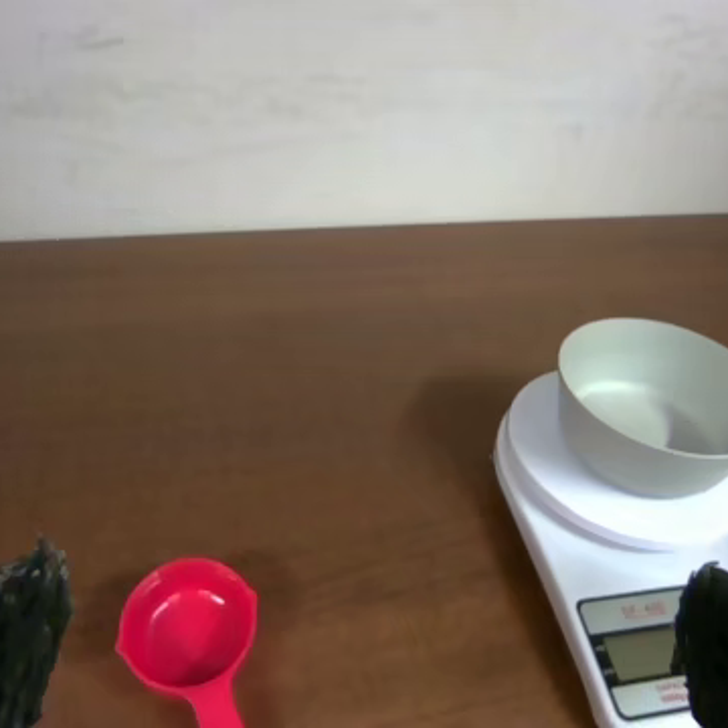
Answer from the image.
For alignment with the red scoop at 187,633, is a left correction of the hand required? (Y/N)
Y.
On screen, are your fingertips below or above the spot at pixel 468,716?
In the shot, the fingertips are above the spot at pixel 468,716.
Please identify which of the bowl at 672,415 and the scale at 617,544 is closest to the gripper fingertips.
The scale.
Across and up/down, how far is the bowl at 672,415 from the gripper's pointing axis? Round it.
Aligning the claw with the bowl at 672,415 in the tool frame takes 18 cm to the right and 14 cm down.
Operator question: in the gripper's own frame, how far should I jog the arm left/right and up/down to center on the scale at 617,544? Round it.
The alignment correction needed for the scale at 617,544 in the gripper's own frame is 12 cm to the right and 17 cm down.
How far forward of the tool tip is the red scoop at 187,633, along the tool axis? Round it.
Roughly 15 cm ahead of the tips.
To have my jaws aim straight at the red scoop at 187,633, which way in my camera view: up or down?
Head down to aim at the red scoop at 187,633.
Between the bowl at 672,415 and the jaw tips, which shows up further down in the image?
In the image, the jaw tips appear further down.
